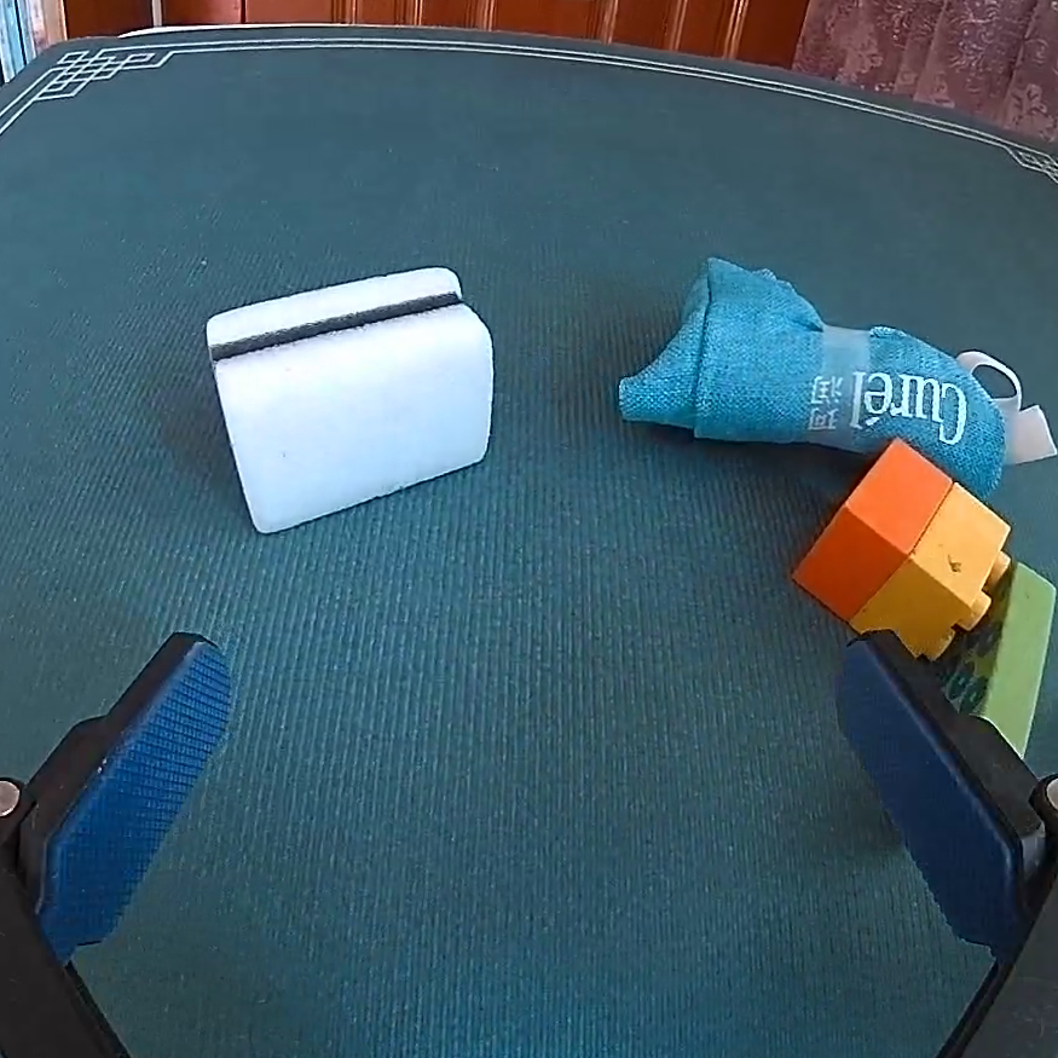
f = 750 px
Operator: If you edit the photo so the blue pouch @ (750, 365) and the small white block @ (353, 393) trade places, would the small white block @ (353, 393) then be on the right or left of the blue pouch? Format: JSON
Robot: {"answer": "right"}
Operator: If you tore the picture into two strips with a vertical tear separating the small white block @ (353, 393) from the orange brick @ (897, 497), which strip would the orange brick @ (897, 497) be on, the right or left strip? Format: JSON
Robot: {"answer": "right"}
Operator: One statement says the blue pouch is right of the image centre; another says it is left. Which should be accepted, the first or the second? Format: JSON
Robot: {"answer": "the first"}
